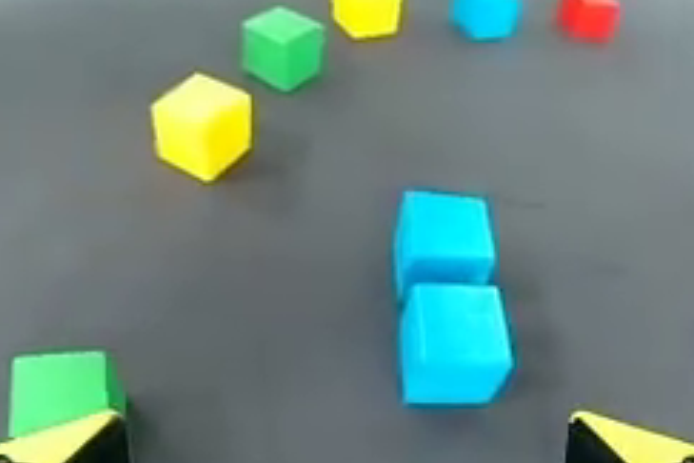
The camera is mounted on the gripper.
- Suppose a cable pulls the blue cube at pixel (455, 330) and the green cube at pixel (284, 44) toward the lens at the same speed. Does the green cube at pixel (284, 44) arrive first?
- no
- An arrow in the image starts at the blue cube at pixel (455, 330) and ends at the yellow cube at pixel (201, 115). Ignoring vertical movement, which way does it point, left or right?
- left
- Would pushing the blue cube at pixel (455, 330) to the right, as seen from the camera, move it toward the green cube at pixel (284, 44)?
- no
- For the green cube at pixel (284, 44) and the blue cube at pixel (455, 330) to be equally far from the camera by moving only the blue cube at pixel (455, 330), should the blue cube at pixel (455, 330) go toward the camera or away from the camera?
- away from the camera
